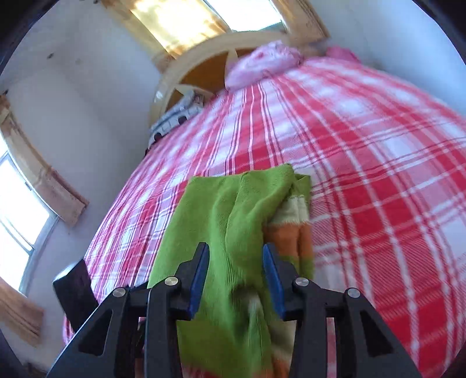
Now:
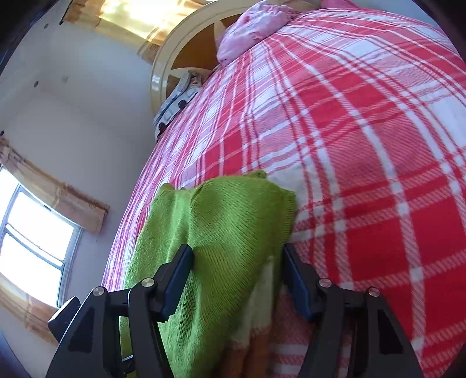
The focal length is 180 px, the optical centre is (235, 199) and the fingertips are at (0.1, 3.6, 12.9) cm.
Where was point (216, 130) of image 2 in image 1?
[239, 144]
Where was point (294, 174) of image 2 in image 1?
[309, 170]
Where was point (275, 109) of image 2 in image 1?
[293, 137]
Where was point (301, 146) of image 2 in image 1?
[311, 158]
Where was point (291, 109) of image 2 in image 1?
[304, 138]
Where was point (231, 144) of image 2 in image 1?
[257, 154]
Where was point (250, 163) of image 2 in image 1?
[277, 165]
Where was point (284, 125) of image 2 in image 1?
[299, 146]
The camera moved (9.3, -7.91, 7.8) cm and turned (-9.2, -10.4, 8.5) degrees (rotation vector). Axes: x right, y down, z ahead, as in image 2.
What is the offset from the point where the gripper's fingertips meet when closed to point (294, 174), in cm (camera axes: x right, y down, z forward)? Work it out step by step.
Match in image 1: (309, 170)
Lens distortion: too large to triangulate
Depth by eye ~ 13.4 cm
Right of the camera ~ 4.6 cm
Down from the camera ~ -2.0 cm
From the fingertips = (right, down, depth) - fingertips = (4.6, -2.0, 13.4) - (0.1, 3.6, 12.9) = (4.5, -5.6, 0.5) cm
Is that point where the fingertips would close? no
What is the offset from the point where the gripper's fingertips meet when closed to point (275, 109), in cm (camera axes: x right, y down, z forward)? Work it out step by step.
Match in image 1: (293, 137)
Lens distortion: noticeable, but triangulation still works here
Corrected for the turn = (293, 137) rotated by (9.2, 10.4, -8.5) degrees = (324, 84)
Disparity in x = 324 - 275 = 49 px
Pixels from centre = 324 - 235 = 89 px
Depth = (focal length * move right - pixels from centre * move ahead) / disparity = (180 * 9.3 - 89 * 7.8) / 49 = (1674 - 694.2) / 49 = 979.8 / 49 = 20.0 cm
Right of the camera ~ 5.0 cm
Down from the camera ~ -11.3 cm
From the fingertips = (right, down, depth) - fingertips = (5.0, -11.3, 20.0) - (0.1, 3.6, 12.9) = (4.9, -14.9, 7.1) cm
Is that point where the fingertips would close? no
